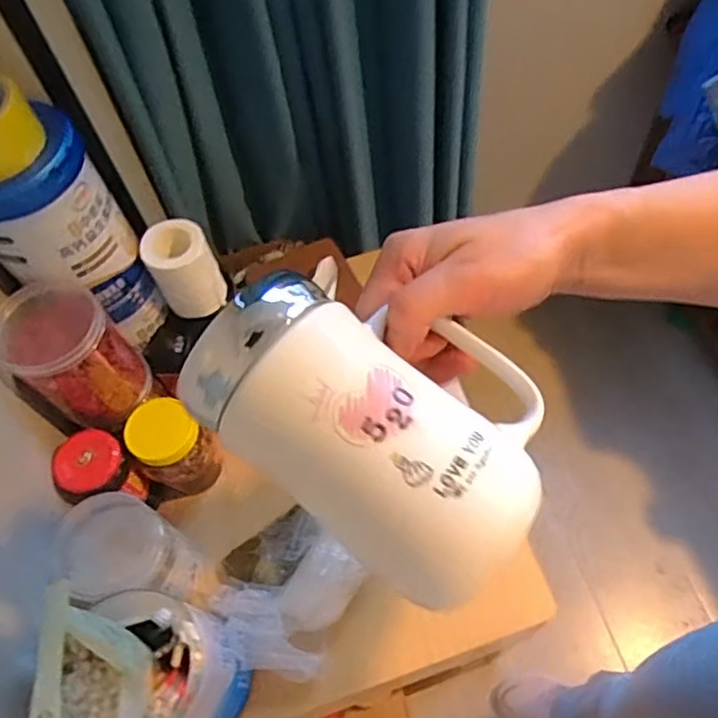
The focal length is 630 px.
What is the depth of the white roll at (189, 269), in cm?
71.4
